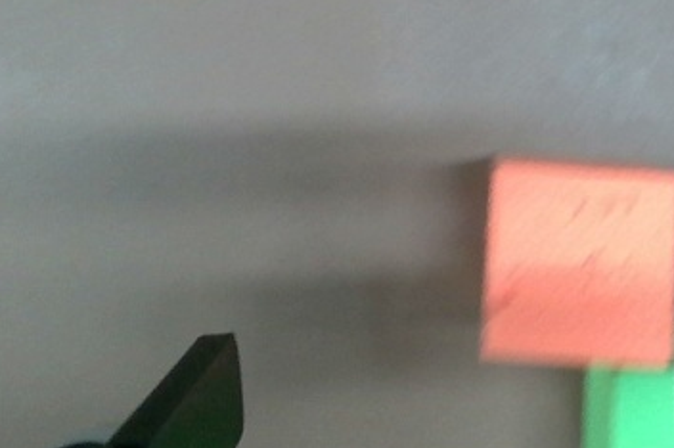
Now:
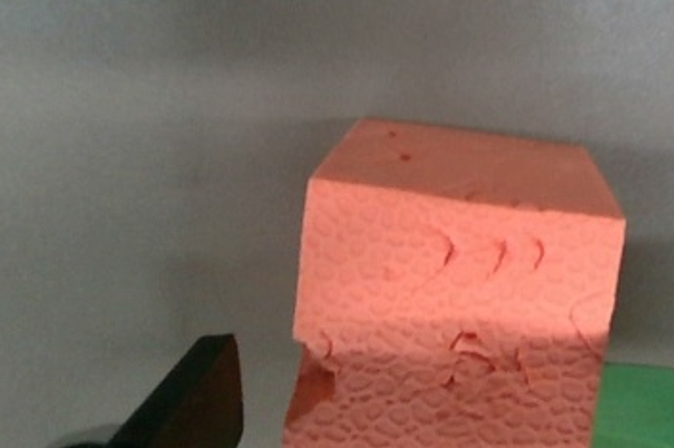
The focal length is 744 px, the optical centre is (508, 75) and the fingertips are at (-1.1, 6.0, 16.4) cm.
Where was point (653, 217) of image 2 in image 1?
out of view
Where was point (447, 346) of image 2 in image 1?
[580, 263]
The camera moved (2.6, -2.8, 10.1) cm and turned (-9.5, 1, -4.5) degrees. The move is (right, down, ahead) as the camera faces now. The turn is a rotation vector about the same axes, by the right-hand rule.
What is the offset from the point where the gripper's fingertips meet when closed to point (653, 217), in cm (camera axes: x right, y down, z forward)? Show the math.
In image 1: out of view, so can't triangulate
Estimated depth ≈ 19.4 cm
Right of the camera = (x - centre x) * depth / focal length = (653 - 508) * 19.4 / 744 = 3.8 cm
Down from the camera = (y - centre y) * depth / focal length = (217 - 75) * 19.4 / 744 = 3.7 cm
Offset = (right, down, depth) - fingertips = (3.8, 3.7, 19.4) - (-1.1, 6.0, 16.4) = (4.9, -2.3, 3.0) cm
Between the fingers? no
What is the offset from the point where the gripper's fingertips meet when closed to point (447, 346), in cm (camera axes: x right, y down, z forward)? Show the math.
In image 1: (580, 263)
Lens distortion: small
Without the rotation = (580, 263) rotated by (9.5, -1, 4.5) degrees = (555, 140)
Parallax in y = 140 - 346 = -206 px
Pixels from centre = 140 - 75 = 65 px
Depth = (focal length * move down - pixels from centre * move ahead) / parallax = (744 * (-2.8) - 65 * 10.1) / (-206) = (-2083.2 - 656.5) / (-206) = -2739.7 / (-206) = 13.3 cm
Right of the camera = (x - centre x) * depth / focal length = (447 - 508) * 13.3 / 744 = -1.1 cm
Down from the camera = (y - centre y) * depth / focal length = (346 - 75) * 13.3 / 744 = 4.8 cm
Offset = (right, down, depth) - fingertips = (-1.1, 4.8, 13.3) - (-1.1, 6.0, 16.4) = (0.0, -1.2, -3.1) cm
Between the fingers? maybe
